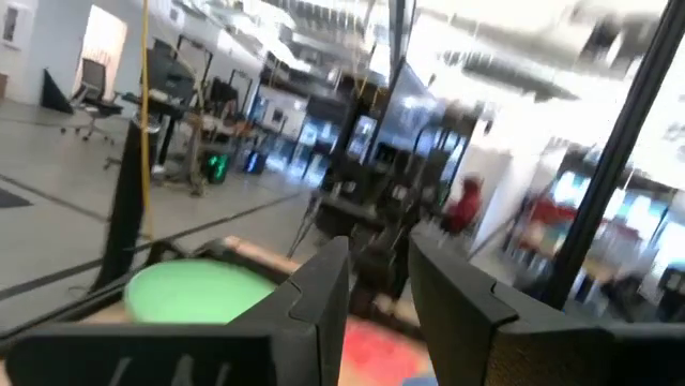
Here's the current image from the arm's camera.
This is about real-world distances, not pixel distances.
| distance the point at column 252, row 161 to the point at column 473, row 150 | 3.31 m. |
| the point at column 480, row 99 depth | 4.21 m. |
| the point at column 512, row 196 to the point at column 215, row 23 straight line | 4.83 m. |
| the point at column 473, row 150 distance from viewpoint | 4.26 m. |
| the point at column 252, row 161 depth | 5.52 m. |
